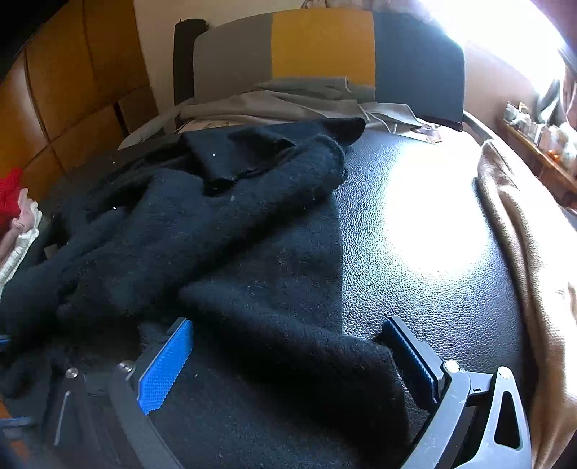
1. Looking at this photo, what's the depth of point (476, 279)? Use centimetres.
11.9 cm, roughly.
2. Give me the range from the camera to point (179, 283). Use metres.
It's 0.115 m away.
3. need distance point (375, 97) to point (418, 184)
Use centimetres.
The distance is about 65.3 cm.
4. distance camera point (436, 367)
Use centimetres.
Roughly 6.0 cm from the viewpoint.
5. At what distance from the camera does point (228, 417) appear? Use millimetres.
About 83 mm.
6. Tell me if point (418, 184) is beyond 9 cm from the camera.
yes
